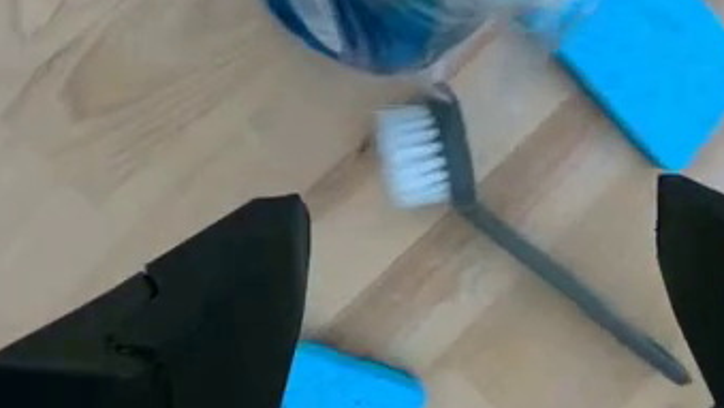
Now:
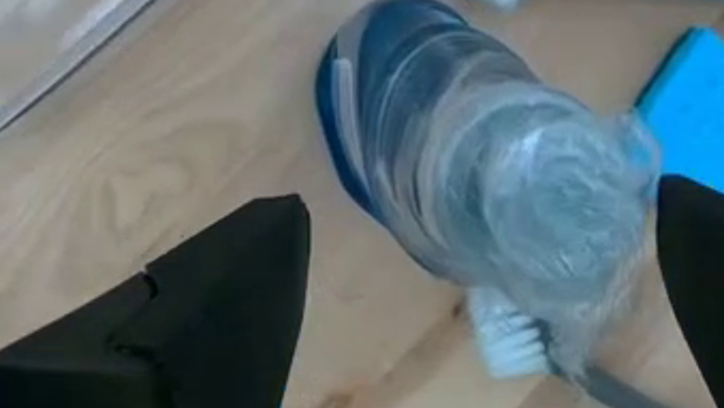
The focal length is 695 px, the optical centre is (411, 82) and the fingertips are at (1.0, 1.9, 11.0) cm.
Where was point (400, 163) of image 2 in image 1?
out of view
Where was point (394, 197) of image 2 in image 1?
out of view
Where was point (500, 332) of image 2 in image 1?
[409, 159]
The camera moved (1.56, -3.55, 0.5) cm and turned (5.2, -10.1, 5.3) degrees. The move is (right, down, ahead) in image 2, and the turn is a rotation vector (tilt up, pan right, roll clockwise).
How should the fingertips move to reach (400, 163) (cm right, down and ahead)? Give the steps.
Same point in image 1: out of view, so can't triangulate
Estimated depth ~ 11.5 cm
Right of the camera = (x - centre x) * depth / focal length = (400 - 411) * 11.5 / 695 = -0.2 cm
Down from the camera = (y - centre y) * depth / focal length = (163 - 82) * 11.5 / 695 = 1.3 cm
From the fingertips = (right, down, depth) - fingertips = (-0.2, 1.3, 11.5) - (1.0, 1.9, 11.0) = (-1.2, -0.6, 0.5) cm
Is that point where the fingertips would close? maybe
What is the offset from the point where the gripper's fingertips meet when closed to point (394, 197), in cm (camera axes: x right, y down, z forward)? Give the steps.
Same point in image 1: out of view, so can't triangulate
Estimated depth ~ 11.7 cm
Right of the camera = (x - centre x) * depth / focal length = (394 - 411) * 11.7 / 695 = -0.3 cm
Down from the camera = (y - centre y) * depth / focal length = (197 - 82) * 11.7 / 695 = 1.9 cm
From the fingertips = (right, down, depth) - fingertips = (-0.3, 1.9, 11.7) - (1.0, 1.9, 11.0) = (-1.3, 0.0, 0.7) cm
Is that point where the fingertips would close? maybe
